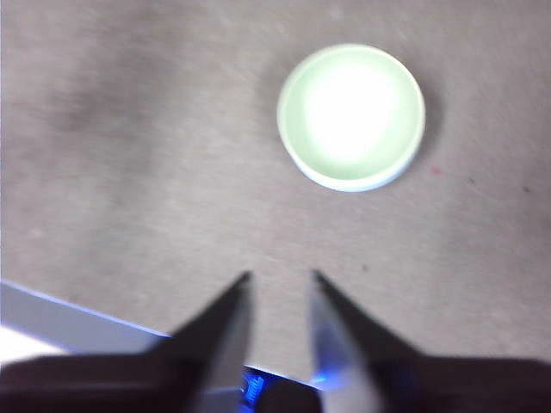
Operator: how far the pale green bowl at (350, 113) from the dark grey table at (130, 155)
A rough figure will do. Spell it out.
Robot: Two hundred eighty-five millimetres.
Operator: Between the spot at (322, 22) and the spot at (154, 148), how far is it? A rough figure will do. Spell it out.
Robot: Two hundred seventy-one millimetres.
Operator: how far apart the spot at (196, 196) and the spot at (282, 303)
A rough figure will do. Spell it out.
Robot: One hundred sixty-six millimetres.
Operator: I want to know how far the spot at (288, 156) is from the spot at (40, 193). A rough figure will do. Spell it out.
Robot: Three hundred thirty-three millimetres.
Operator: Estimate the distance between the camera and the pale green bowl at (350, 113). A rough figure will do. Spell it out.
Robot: Four hundred fifty-four millimetres.
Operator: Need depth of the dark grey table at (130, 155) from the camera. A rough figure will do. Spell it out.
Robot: Five hundred four millimetres.
